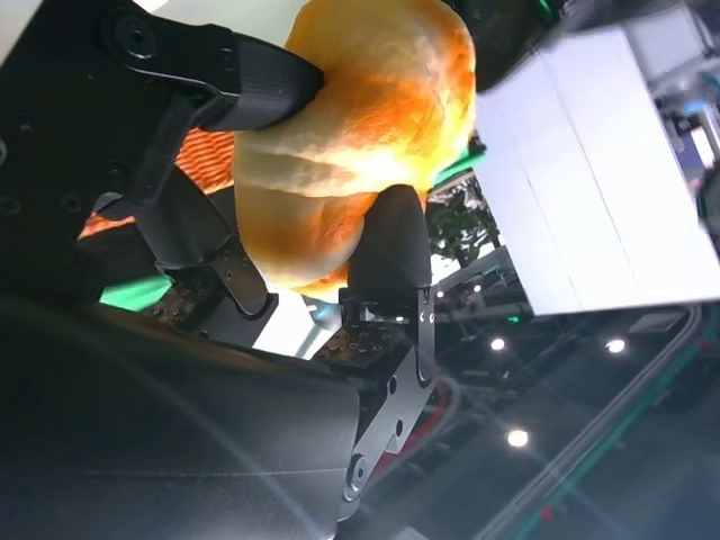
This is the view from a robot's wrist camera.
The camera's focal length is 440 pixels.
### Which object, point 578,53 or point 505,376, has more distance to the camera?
point 505,376

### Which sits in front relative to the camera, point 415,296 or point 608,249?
point 415,296

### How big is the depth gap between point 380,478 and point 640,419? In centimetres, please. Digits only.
105

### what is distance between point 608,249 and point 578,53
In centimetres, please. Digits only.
103

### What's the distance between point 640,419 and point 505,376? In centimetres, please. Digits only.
172

